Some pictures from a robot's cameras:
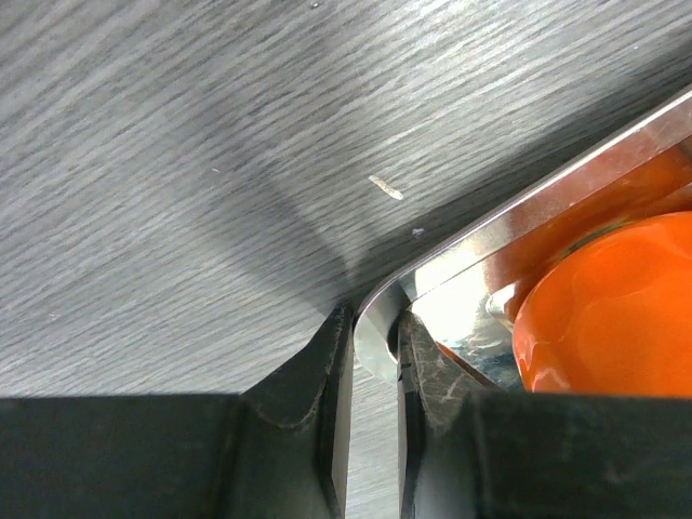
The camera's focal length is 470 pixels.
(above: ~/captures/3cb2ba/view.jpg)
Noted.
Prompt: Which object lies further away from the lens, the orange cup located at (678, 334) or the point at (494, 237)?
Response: The point at (494, 237).

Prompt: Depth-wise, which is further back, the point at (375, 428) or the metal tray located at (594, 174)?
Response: The point at (375, 428).

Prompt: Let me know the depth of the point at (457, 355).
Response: ~6.3in.

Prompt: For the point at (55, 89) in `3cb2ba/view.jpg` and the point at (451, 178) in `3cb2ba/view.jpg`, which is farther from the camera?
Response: The point at (451, 178) in `3cb2ba/view.jpg`.

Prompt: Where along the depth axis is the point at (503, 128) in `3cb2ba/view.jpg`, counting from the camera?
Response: ~4.2in.

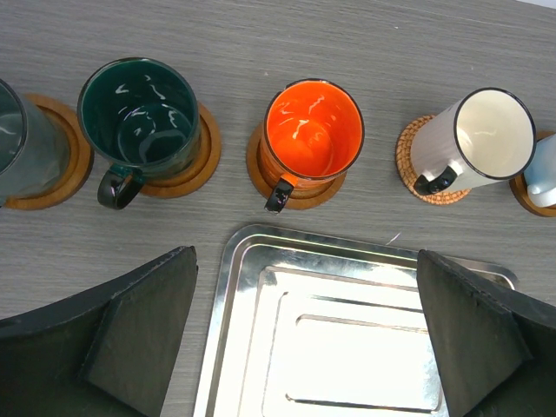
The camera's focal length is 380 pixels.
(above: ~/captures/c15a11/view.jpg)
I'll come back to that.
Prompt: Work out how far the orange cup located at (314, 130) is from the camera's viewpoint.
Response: ~15.5in.

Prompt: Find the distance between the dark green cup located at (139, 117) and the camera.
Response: ~14.5in.

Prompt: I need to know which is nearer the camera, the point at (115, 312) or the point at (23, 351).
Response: The point at (23, 351).

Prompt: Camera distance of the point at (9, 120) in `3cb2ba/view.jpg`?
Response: ~3.8in.

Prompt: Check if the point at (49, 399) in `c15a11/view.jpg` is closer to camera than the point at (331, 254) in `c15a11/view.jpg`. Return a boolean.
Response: True

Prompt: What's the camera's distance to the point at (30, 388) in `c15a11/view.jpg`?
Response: ~2.6in.

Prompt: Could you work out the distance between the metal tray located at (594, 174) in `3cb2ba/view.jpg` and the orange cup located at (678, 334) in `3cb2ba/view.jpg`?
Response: ~1.6in.

